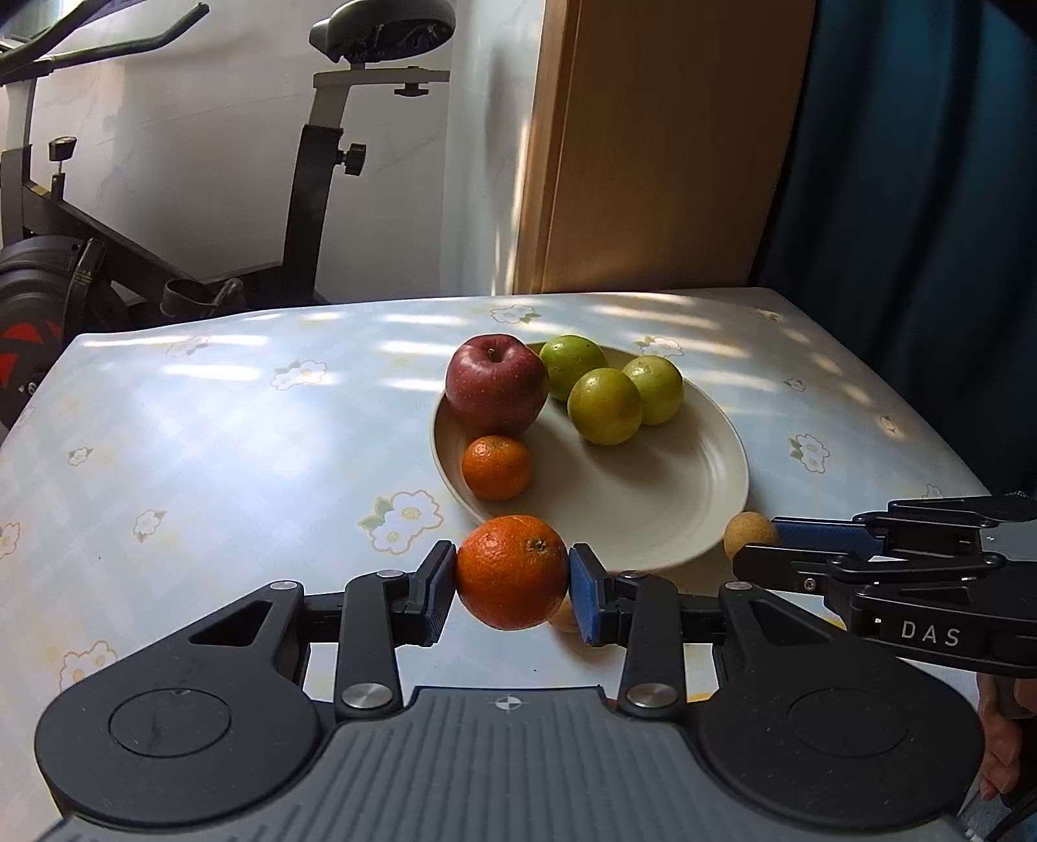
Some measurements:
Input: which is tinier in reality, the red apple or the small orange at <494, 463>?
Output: small orange
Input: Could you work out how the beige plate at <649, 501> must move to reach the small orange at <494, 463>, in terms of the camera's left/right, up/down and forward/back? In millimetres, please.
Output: left by 91 / up by 25 / back by 27
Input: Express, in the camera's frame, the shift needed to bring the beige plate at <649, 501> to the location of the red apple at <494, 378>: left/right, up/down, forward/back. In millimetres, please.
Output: left by 92 / up by 71 / back by 15
